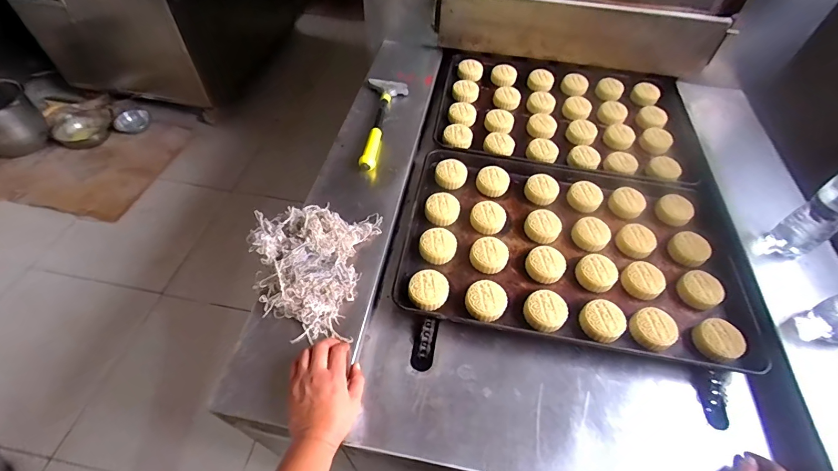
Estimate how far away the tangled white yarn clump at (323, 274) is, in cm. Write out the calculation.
Opposite edges: (312, 204), (312, 343)
Actual size ≈ 22.5 cm
Size in the image = 343 - 204 = 139 px
Focal length ≈ 390 px
Distance = focal length × actual size / size in the image = 390 × 22.5 / 139 = 63.1 cm
